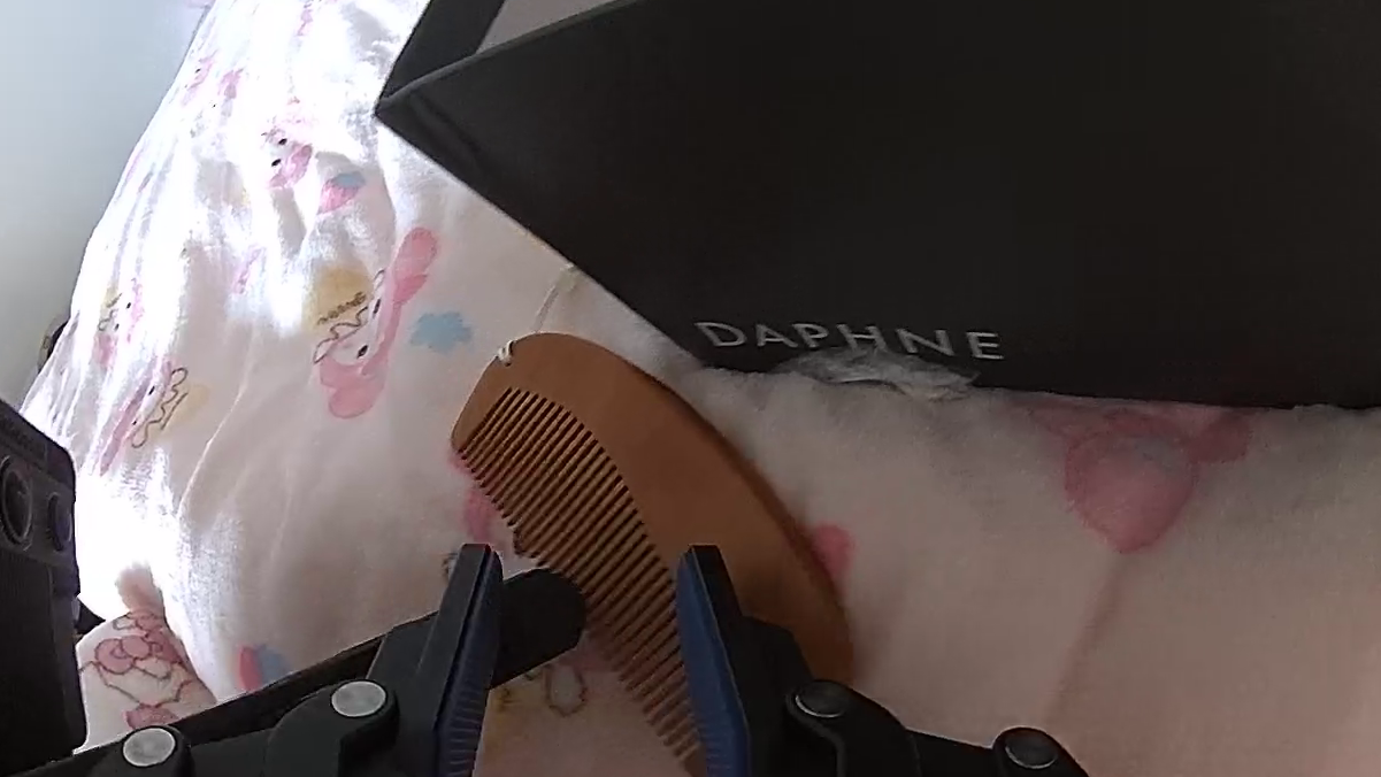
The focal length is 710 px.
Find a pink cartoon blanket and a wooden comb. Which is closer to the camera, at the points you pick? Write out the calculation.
Pink cartoon blanket: pixel (1000, 587), depth ≈ 10.2 cm
Wooden comb: pixel (605, 474), depth ≈ 14.5 cm
Comparison: 10.2 < 14.5
Answer: pink cartoon blanket
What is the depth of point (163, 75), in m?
1.838
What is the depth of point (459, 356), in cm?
20.9
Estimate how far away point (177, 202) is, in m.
0.482
